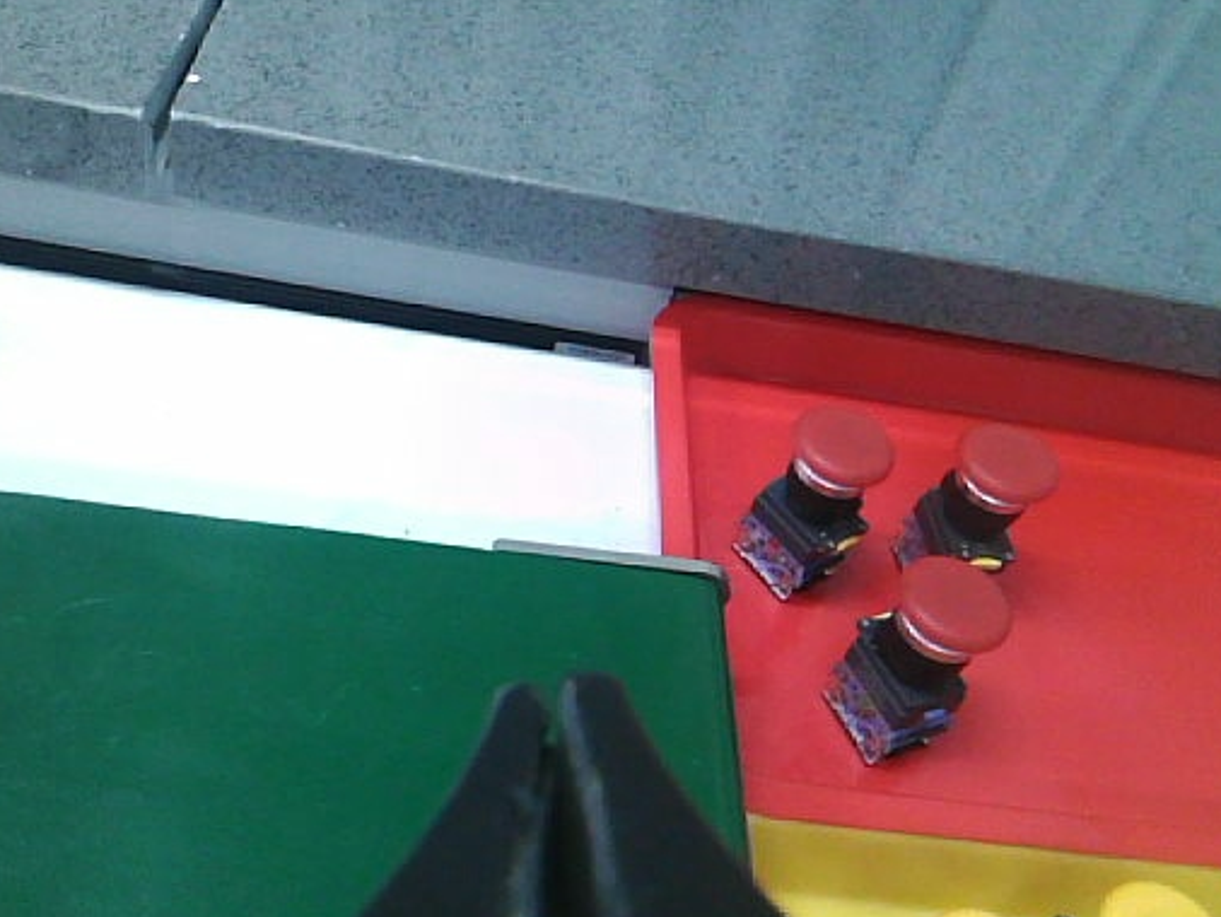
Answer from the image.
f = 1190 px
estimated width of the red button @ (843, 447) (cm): 3.6
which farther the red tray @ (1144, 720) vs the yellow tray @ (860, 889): red tray
